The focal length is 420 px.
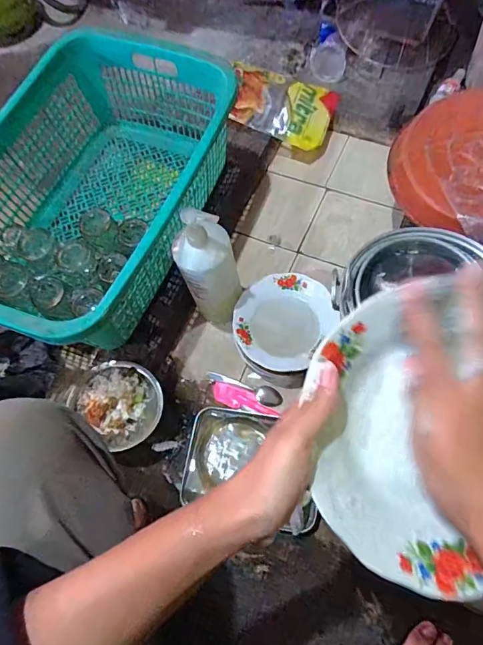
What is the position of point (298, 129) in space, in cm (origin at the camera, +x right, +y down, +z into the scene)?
(14.0, -47.1, 103.9)

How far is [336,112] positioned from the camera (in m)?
1.10

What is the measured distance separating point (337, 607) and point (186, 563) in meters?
0.52

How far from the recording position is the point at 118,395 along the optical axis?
2.689 ft

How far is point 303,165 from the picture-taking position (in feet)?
3.58

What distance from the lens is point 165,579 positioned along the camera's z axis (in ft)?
0.89

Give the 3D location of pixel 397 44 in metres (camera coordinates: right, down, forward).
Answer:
(0.396, -0.703, 1.074)

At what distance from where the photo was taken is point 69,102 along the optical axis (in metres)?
0.92

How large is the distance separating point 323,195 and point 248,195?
18.5cm

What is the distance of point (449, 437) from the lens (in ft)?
0.96

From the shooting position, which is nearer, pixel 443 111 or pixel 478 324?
pixel 478 324

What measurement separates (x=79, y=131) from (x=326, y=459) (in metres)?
0.96

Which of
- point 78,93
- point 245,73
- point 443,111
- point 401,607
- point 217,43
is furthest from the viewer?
point 217,43

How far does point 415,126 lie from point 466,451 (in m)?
0.74

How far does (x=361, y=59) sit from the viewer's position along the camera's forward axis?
1.11 m

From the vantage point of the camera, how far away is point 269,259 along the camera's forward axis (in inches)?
38.78

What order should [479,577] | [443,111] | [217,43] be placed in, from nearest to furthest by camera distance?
1. [479,577]
2. [443,111]
3. [217,43]

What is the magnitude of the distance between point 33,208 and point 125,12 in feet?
2.62

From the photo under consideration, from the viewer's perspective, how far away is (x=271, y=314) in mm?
876

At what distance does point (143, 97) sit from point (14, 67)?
2.257ft

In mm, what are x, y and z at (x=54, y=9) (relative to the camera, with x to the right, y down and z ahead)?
(-570, -954, 1293)

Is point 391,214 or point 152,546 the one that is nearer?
point 152,546

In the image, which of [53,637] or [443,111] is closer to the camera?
[53,637]
